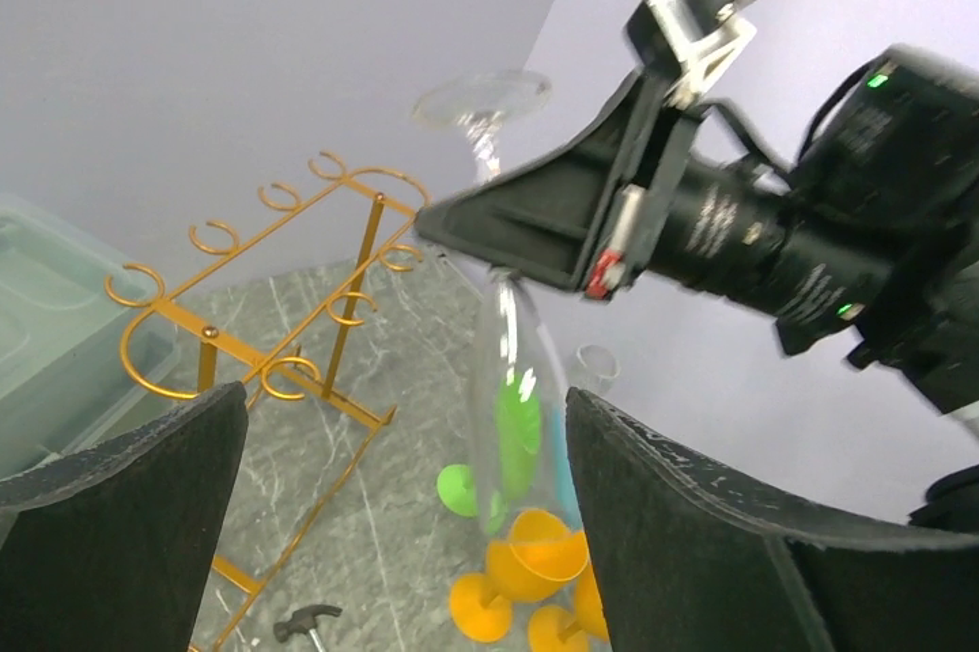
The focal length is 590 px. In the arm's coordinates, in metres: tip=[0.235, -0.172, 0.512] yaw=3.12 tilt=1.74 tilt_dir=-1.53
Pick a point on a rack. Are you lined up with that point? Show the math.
Rack: at (279, 360)
Where the gripper would land if lowered vertically: below the image
Error right in the image ≈ -0.035 m
Error up in the image ≈ 0.158 m
Image right, in the arm's axes = (cos(yaw), sin(yaw)) = (cos(3.12), sin(3.12)) = (-1.000, 0.022)
Image up, in the arm's axes = (-sin(yaw), cos(yaw)) = (-0.022, -1.000)
Move = error right × image right + error up × image up = -0.035 × (-1.000, 0.022) + 0.158 × (-0.022, -1.000) = (0.032, -0.159) m
New position = tip + move = (0.235, -0.172) + (0.032, -0.159) = (0.267, -0.331) m
Length of the move = √(0.032² + (-0.159)²) = 0.162 m
Lined up (within 0.02 m)? 0.162 ≥ 0.02, so no
